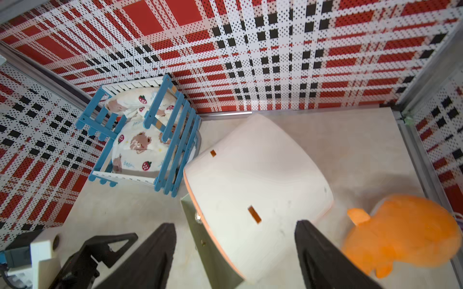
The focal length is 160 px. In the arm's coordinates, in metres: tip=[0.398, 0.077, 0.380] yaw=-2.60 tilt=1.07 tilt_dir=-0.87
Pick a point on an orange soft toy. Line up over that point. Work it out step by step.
Orange soft toy: pixel (412, 232)
Where the gripper would land: (264, 248)
Offset right in the image ~ 0.237 m
Offset up in the image ~ 0.025 m
Image right, in the arm's axes = (cos(yaw), sin(yaw)) = (cos(-2.60), sin(-2.60)) = (-0.857, -0.516)
Image up, in the arm's axes = (-sin(yaw), cos(yaw)) = (0.516, -0.857)
Move = offset right * image right + offset up * image up = 0.237 * (-0.857, -0.516) + 0.025 * (0.516, -0.857) = (-0.190, -0.144) m
Target = tip + move = (0.398, 0.077) + (-0.190, -0.144) = (0.208, -0.067) m
Length of the move = sqrt((-0.190)**2 + (-0.144)**2) = 0.238 m
Lined up before the move (within 0.02 m)? 0.238 >= 0.02, so no
